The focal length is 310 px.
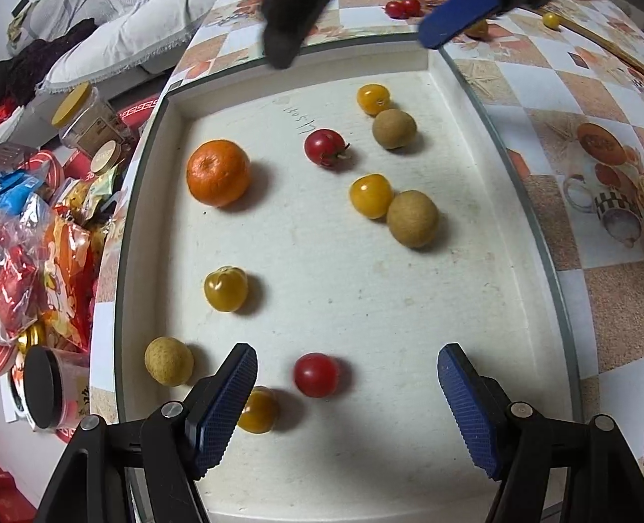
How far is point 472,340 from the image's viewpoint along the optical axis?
12.9 cm

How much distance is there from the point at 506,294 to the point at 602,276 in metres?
0.07

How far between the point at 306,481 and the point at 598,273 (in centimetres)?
19.6

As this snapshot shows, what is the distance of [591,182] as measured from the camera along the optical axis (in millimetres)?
143

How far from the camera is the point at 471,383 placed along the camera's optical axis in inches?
3.24

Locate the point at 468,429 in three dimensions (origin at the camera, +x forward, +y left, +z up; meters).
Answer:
(0.076, -0.044, -0.051)

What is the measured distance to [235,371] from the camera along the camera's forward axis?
9.5 cm

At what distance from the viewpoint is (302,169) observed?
0.584 feet

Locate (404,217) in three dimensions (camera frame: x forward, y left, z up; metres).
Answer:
(0.132, -0.036, 0.020)

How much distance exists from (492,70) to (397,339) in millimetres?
229

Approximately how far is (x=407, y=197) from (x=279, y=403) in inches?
4.48

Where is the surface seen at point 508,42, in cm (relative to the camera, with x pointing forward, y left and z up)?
(20.2, -17.6, 21.7)

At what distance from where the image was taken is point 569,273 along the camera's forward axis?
0.13 meters

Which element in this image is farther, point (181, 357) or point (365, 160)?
point (365, 160)

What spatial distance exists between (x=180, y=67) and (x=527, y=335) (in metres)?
0.40

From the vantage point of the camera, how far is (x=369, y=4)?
0.26 m

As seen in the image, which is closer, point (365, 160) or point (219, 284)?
point (219, 284)

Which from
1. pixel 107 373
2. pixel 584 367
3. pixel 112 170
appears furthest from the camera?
pixel 112 170

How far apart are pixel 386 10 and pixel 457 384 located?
331 millimetres

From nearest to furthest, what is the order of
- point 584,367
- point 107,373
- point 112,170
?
1. point 584,367
2. point 107,373
3. point 112,170

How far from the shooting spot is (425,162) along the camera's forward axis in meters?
0.17

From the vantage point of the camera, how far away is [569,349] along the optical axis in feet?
0.30

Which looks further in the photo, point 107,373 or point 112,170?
point 112,170
